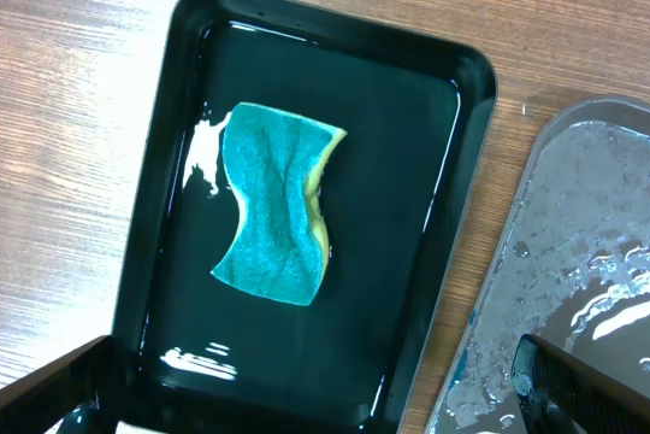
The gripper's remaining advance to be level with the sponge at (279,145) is 15.4cm.
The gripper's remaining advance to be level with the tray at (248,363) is 13.3cm.
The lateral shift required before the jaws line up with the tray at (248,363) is 5.0cm left.
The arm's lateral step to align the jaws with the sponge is 2.3cm left.
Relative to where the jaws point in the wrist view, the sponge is 1.0cm up.
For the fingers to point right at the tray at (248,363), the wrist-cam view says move down.
